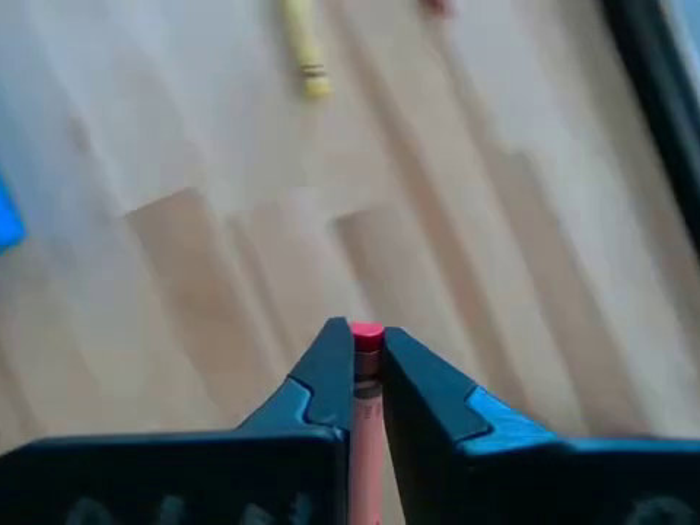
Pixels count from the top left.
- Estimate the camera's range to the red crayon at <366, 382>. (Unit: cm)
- 10.0 centimeters
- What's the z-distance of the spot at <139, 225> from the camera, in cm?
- 23.0 centimeters
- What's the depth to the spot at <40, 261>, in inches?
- 8.8 inches
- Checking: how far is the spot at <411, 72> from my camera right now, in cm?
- 25.1 centimeters
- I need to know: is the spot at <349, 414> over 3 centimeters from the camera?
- Yes
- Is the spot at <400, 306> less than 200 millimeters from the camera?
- No
